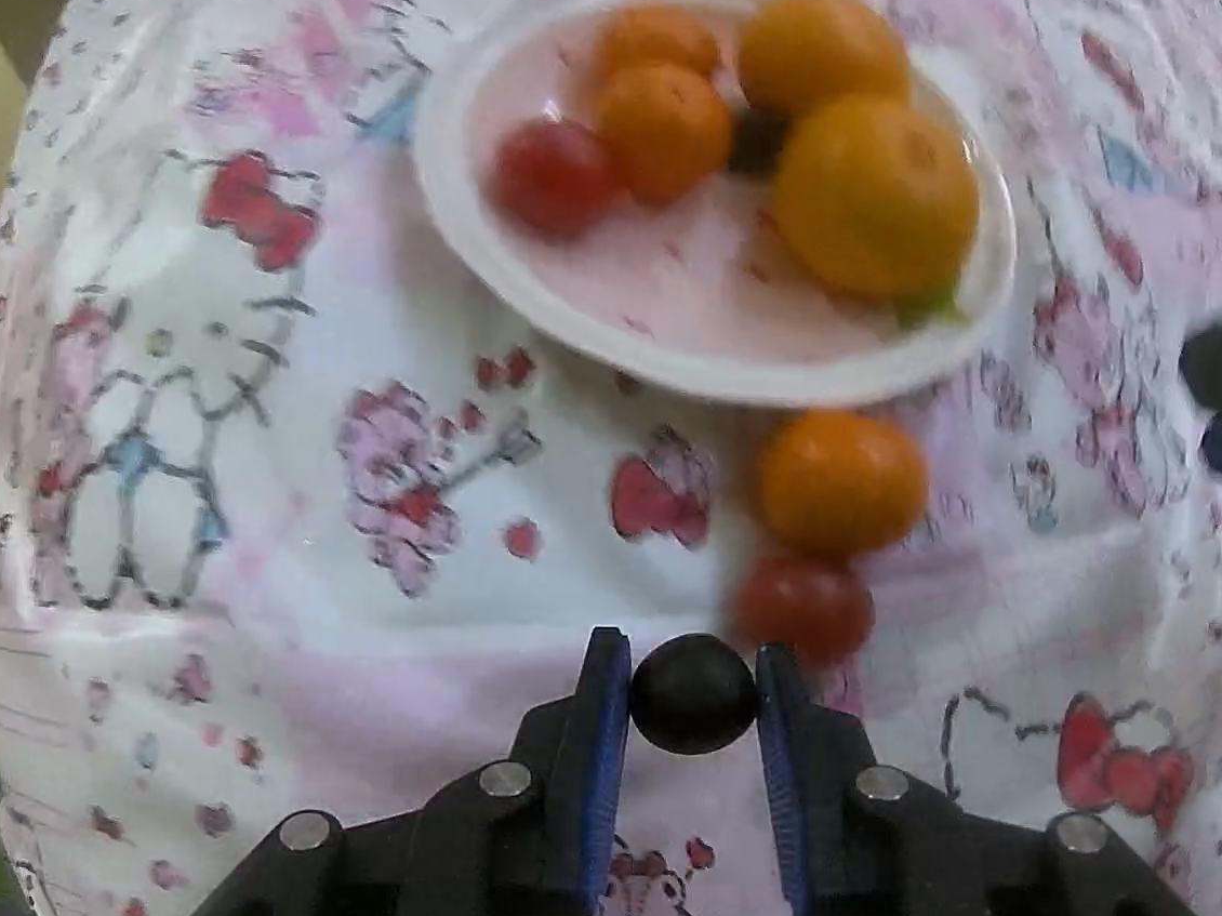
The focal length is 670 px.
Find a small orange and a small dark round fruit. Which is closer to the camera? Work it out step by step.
Small orange: at (840, 480), depth ≈ 15.0 cm
Small dark round fruit: at (694, 693), depth ≈ 11.0 cm
Comparison: 11.0 < 15.0
Answer: small dark round fruit
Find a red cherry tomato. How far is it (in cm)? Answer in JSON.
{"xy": [805, 606], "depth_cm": 15.0}
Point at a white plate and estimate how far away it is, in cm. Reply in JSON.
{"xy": [513, 269], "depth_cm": 15.7}
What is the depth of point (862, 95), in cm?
18.5
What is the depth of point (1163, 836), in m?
0.141
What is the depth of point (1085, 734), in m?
0.163
